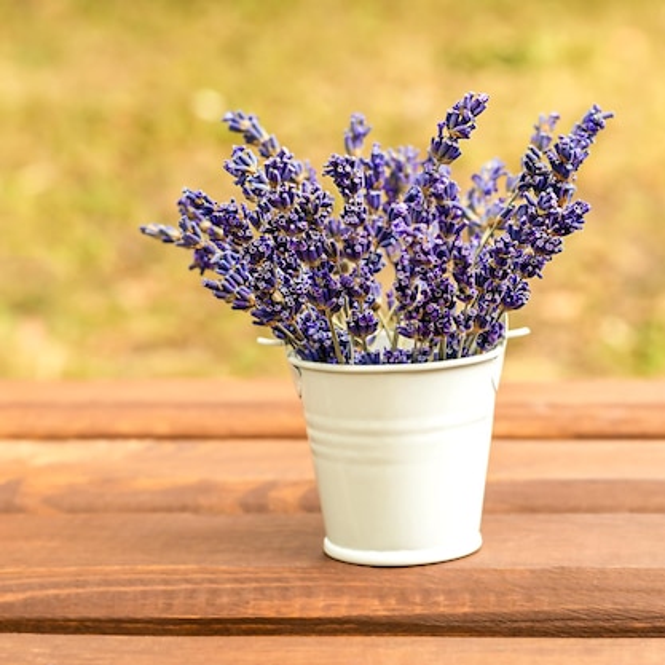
range to the bucket base: 71.6 cm
real distance the bucket base at (404,554) to the bucket rim at (397,365): 6.9 cm
camera range to the bucket rim: 69.9 cm
